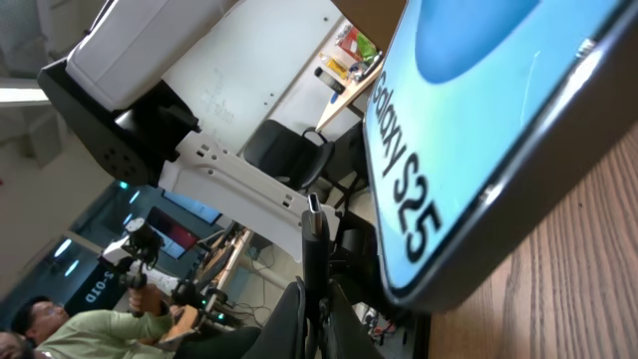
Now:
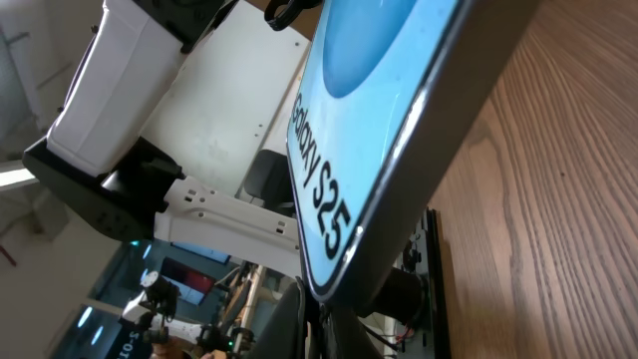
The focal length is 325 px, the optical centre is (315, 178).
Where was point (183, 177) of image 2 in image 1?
[199, 130]
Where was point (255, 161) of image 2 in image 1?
[259, 129]
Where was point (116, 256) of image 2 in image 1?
[103, 195]
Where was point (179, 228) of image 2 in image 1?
[186, 181]
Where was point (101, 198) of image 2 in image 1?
[112, 135]
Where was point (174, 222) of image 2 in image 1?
[182, 174]
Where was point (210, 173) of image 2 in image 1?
[212, 132]
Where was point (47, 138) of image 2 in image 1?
[67, 59]
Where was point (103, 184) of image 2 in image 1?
[116, 121]
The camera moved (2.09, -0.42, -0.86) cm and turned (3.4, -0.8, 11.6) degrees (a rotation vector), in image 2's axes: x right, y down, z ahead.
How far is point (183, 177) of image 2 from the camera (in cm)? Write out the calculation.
In image 1: (199, 130)
Lens distortion: small
With the camera's turn undone = (199, 130) rotated by (-3.4, 0.8, -11.6) degrees = (199, 173)
Parallax in x = 199 - 183 = 16 px
Pixels from centre = 199 - 315 = -116 px
Depth = (focal length × move right - pixels from centre × move ahead) / parallax = (325 × 2.09 - (-116) × (-0.86)) / 16 = (679.25 - 99.76) / 16 = 579.49 / 16 = 36.2 cm
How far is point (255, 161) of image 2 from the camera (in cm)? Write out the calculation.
In image 1: (259, 129)
Lens distortion: small
With the camera's turn undone = (259, 129) rotated by (-3.4, 0.8, -11.6) degrees = (257, 160)
Parallax in x = 257 - 255 = 2 px, too small to triangulate
Depth by eye ≈ 260.9 cm
